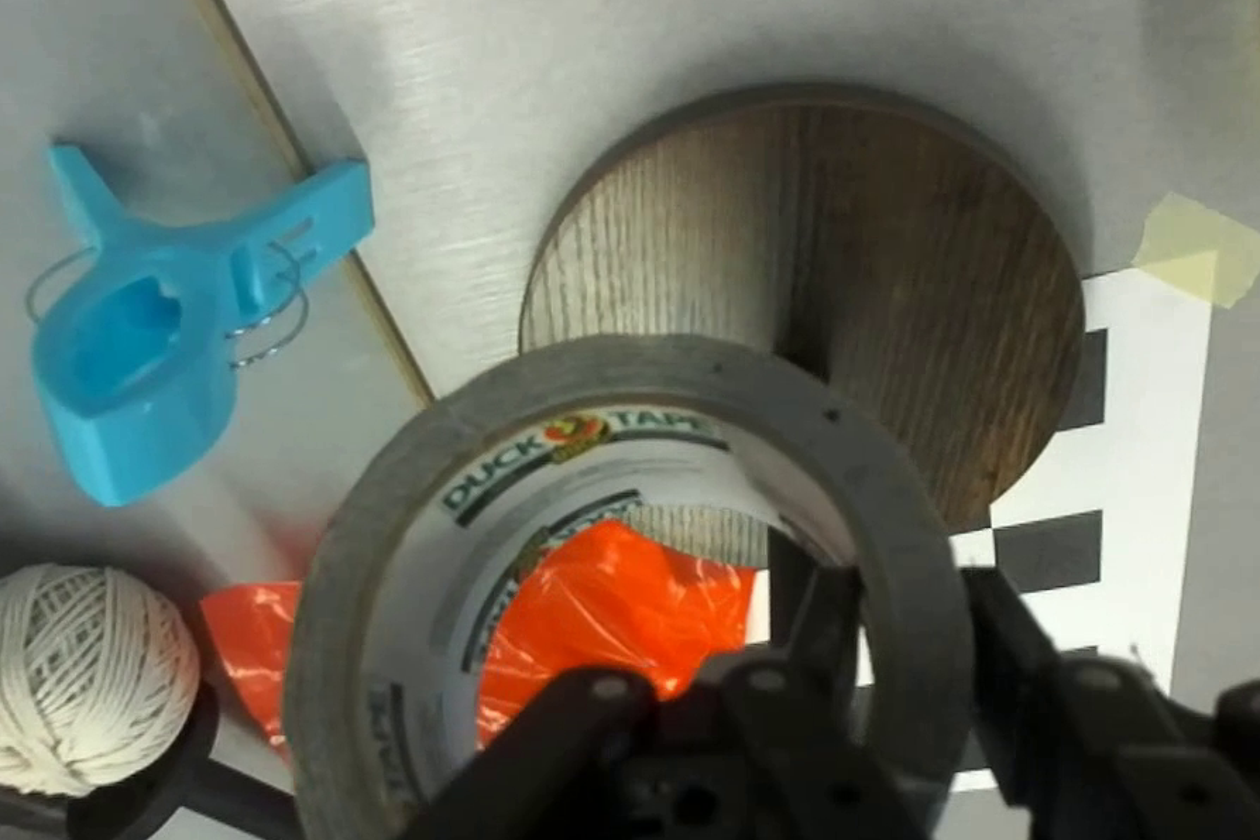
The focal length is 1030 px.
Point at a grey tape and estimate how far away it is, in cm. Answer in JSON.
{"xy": [683, 373], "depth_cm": 16.9}
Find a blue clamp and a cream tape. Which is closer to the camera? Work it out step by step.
Blue clamp: pixel (182, 284), depth ≈ 23.4 cm
Cream tape: pixel (1204, 253), depth ≈ 31.3 cm
Compare the depths: 23.4 < 31.3
Closer: blue clamp
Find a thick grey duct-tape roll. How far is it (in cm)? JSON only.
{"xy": [608, 425], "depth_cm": 17.4}
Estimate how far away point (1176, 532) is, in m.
0.395
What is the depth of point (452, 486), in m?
0.167
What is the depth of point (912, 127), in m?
0.272
